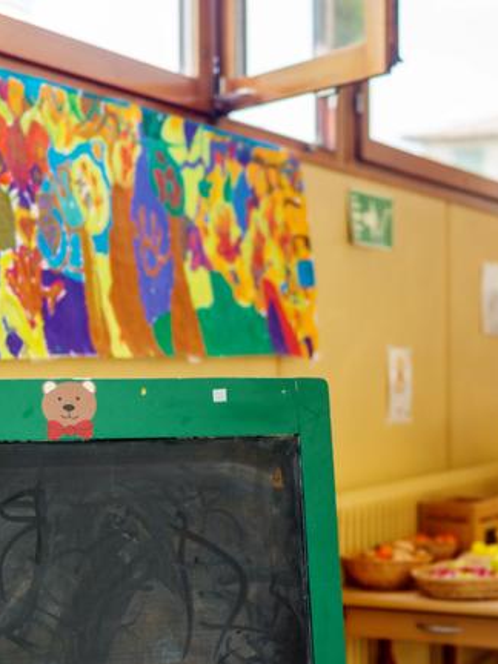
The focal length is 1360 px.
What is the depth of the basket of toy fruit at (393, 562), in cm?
360.4
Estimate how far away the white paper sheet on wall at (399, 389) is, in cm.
428.9
